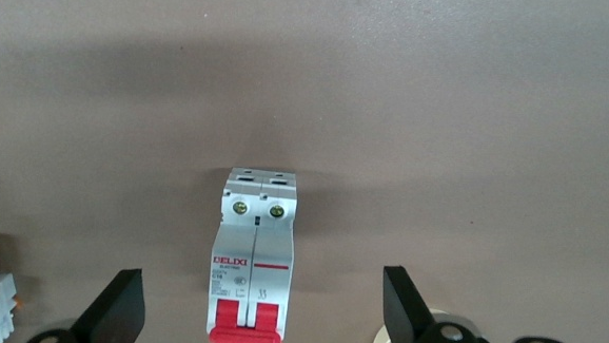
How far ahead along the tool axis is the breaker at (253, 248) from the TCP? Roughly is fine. 2 cm
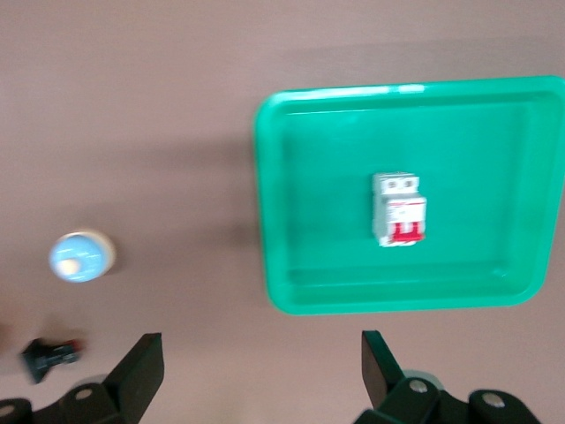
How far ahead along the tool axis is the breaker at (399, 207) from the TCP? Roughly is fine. 18 cm
